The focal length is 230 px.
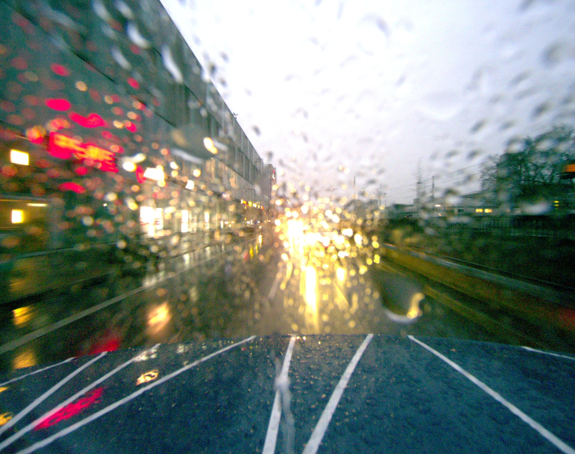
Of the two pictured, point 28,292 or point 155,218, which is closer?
point 28,292

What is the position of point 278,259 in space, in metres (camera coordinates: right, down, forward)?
(-0.34, 1.34, 9.57)

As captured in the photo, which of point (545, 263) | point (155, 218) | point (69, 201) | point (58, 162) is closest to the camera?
point (545, 263)

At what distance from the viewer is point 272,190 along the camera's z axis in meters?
79.8

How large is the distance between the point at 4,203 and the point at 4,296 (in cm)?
513

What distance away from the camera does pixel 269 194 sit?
73.3m

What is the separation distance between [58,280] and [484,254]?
52.6 ft

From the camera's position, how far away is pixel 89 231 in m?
11.6

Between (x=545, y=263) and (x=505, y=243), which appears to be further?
(x=505, y=243)

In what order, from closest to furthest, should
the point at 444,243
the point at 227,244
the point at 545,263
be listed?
the point at 545,263, the point at 444,243, the point at 227,244

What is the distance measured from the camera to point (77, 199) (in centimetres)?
1101

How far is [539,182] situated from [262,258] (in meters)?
59.3

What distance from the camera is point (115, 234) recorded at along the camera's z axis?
13128 mm

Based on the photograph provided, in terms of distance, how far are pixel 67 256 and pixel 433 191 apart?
165ft

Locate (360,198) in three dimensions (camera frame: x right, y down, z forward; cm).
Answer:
(1257, -492, 3849)

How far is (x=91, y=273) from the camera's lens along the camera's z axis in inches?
294

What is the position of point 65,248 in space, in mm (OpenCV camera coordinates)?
(-9949, 941, 10529)

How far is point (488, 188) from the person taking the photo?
48.4 meters

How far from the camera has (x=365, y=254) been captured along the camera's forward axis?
958cm

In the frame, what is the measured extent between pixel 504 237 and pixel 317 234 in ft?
32.7

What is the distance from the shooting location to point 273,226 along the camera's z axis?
49481 mm

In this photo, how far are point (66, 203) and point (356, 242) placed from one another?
1364 centimetres

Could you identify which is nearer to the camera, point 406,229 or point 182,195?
point 406,229
